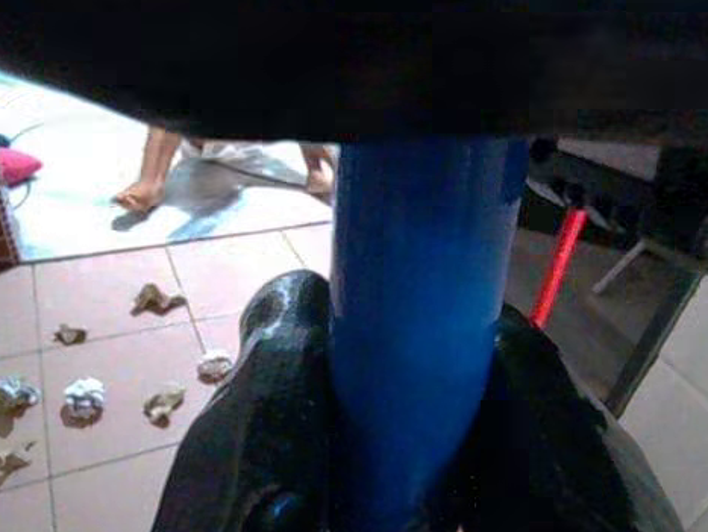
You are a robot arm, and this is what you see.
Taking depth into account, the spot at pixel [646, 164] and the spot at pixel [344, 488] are 2.0 inches apart.
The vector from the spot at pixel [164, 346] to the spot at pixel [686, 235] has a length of 43.1 inches.
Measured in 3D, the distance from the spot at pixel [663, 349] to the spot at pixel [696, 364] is 2.2 inches.
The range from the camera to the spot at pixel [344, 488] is 2.9 inches.
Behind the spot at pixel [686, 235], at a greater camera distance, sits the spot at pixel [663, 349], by 35.7 inches.
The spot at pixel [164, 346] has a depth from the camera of 42.7 inches.
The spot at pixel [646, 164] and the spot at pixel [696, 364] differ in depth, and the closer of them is the spot at pixel [646, 164].
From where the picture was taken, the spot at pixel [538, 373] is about 2.7 inches away.
